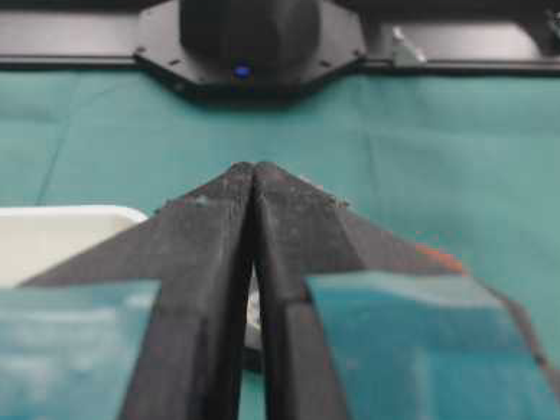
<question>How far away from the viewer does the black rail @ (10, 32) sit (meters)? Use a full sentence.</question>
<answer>Relative to the camera, the black rail @ (10, 32) sits at a depth of 0.89 meters.</answer>
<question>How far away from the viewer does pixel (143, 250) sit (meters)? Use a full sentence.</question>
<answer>Relative to the camera, pixel (143, 250) sits at a depth of 0.11 meters.</answer>
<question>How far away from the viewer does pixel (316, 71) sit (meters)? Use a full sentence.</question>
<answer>Relative to the camera, pixel (316, 71) sits at a depth of 0.81 meters.</answer>
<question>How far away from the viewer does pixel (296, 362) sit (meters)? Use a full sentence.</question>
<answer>Relative to the camera, pixel (296, 362) sits at a depth of 0.09 meters.</answer>
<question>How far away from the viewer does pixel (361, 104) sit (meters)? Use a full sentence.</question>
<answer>Relative to the camera, pixel (361, 104) sits at a depth of 0.81 meters.</answer>
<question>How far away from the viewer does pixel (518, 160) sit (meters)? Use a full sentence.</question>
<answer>Relative to the camera, pixel (518, 160) sits at a depth of 0.75 meters.</answer>
